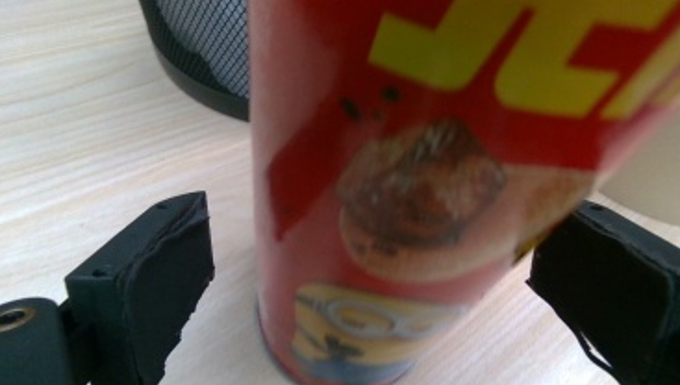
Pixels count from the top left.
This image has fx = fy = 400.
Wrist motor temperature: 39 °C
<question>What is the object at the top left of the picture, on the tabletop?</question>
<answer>It is a black mesh container, only partly in view.</answer>
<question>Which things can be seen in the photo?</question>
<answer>A red cylindrical container, two black gripper fingers, a black mesh container, a pale rounded object and a light wood-grain surface.</answer>
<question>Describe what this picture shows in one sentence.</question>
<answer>A red cylindrical container with yellow lettering and a cartoon Minion stands on a pale wooden surface between two black gripper fingers, with a black mesh container behind it.</answer>
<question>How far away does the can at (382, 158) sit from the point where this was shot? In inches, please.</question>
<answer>2.3</answer>
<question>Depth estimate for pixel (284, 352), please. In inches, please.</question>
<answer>5.1</answer>
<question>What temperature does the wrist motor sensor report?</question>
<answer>The wrist motor sensor reports 39 °C.</answer>
